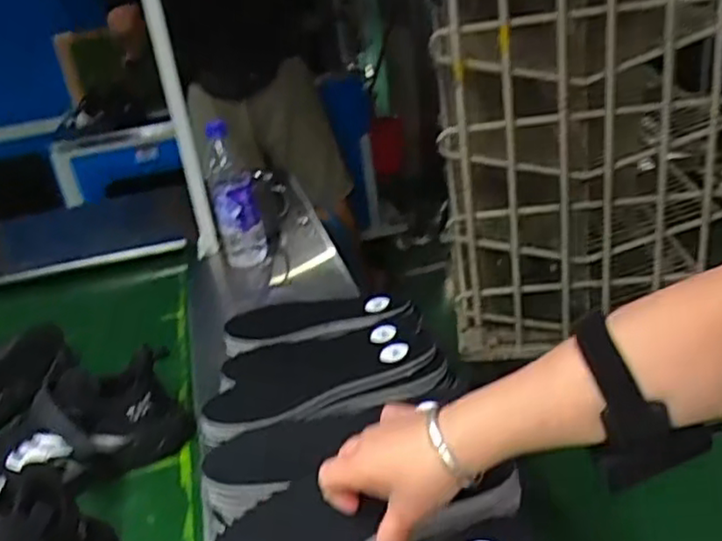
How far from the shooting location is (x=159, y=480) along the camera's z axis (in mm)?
693

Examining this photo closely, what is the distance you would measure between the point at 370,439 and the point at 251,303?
63.3cm

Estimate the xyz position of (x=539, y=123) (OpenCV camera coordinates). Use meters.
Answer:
(0.375, -0.309, 1.427)

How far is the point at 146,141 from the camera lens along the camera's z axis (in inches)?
76.43

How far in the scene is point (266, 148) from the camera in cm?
175.9

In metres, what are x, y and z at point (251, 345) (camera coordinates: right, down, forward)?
(-0.121, 0.082, 0.748)

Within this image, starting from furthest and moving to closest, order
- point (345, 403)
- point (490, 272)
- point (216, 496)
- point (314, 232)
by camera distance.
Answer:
point (490, 272)
point (314, 232)
point (345, 403)
point (216, 496)

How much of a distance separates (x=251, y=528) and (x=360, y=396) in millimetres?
188

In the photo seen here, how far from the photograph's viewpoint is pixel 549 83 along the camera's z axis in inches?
54.80

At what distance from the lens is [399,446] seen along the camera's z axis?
0.440 metres

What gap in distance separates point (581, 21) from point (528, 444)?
4.126ft

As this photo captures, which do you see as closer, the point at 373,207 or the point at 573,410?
the point at 573,410

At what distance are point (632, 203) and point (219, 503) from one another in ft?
4.186

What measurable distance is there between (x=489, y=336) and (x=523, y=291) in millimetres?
138

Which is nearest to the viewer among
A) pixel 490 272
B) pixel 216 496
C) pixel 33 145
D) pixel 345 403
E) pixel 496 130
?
pixel 216 496

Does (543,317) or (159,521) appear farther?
(543,317)

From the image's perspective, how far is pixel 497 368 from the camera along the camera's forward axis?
163.3 centimetres

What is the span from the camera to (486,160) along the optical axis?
146.2 cm

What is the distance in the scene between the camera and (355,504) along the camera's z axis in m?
0.464

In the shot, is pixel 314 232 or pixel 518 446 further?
pixel 314 232

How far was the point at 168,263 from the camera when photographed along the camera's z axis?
116.3 cm

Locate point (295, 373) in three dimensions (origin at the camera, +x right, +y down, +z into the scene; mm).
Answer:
(-73, 116, 766)

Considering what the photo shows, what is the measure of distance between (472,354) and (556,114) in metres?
0.610
